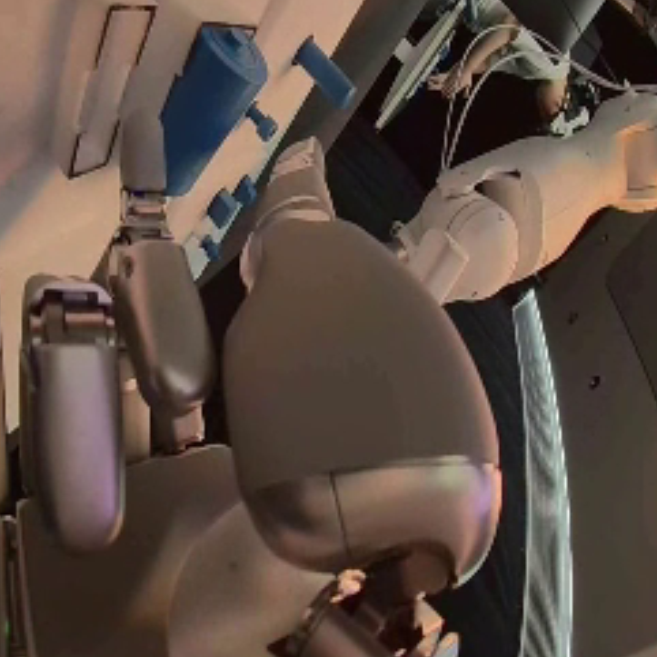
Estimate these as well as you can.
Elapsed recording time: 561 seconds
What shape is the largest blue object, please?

Roughly cylindrical

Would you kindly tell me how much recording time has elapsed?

561 seconds

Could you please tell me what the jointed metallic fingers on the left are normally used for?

Gripping and handling objects

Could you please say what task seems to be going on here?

A robot hand seems to be reaching for or handling blue pieces on a pale surface.

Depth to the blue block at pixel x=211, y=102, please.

about 11.0 cm

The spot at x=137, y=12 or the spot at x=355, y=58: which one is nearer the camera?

the spot at x=137, y=12

